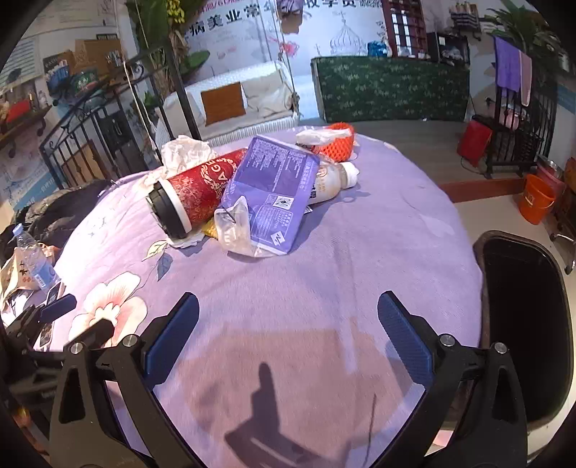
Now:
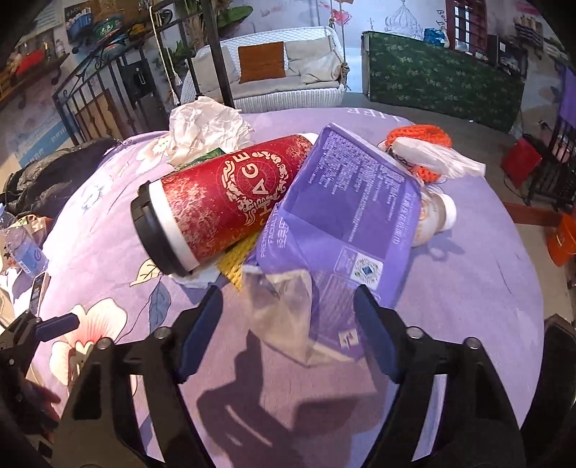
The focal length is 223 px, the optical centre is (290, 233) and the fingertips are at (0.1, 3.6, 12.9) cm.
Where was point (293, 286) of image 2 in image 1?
[239, 209]
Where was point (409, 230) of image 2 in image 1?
[310, 180]
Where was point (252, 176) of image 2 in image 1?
[217, 171]
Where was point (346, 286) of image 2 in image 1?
[270, 209]
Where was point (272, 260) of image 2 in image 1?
[229, 201]
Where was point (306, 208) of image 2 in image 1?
[246, 178]
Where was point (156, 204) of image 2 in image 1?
[165, 188]
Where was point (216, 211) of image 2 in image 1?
[199, 189]
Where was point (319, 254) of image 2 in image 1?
[254, 197]
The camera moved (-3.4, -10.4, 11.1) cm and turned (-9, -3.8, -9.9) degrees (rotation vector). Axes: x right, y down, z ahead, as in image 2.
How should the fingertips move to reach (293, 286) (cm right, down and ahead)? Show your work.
In image 1: (239, 209)
Lens distortion: small
Corrected for the turn = (239, 209) rotated by (9, 3.8, 9.9) degrees = (261, 166)
Parallax in y = 166 - 286 = -120 px
Pixels from centre = 166 - 233 = -67 px
Depth = (focal length · move down - pixels from centre · move ahead) / parallax = (223 · (-10.4) - (-67) · 11.1) / (-120) = (-2319.2 - (-743.7)) / (-120) = -1575.5 / (-120) = 13.1 cm
Right of the camera = (x - centre x) · depth / focal length = (293 - 290) · 13.1 / 223 = 0.2 cm
Down from the camera = (y - centre y) · depth / focal length = (286 - 233) · 13.1 / 223 = 3.1 cm
From the fingertips = (right, down, depth) - fingertips = (0.2, 3.1, 13.1) - (0.1, 3.6, 12.9) = (0.1, -0.5, 0.2) cm
Between the fingers? yes
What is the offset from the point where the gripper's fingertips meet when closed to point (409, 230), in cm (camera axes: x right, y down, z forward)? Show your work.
In image 1: (310, 180)
Lens distortion: noticeable, but triangulation still works here
Corrected for the turn = (310, 180) rotated by (9, 3.8, 9.9) degrees = (339, 147)
Parallax in y = 147 - 230 = -83 px
Pixels from centre = 147 - 233 = -86 px
Depth = (focal length · move down - pixels from centre · move ahead) / parallax = (223 · (-10.4) - (-86) · 11.1) / (-83) = (-2319.2 - (-954.6)) / (-83) = -1364.6 / (-83) = 16.4 cm
Right of the camera ≈ 9.7 cm
Down from the camera ≈ -0.2 cm
From the fingertips = (right, down, depth) - fingertips = (9.7, -0.2, 16.4) - (0.1, 3.6, 12.9) = (9.6, -3.8, 3.5) cm
Between the fingers? no
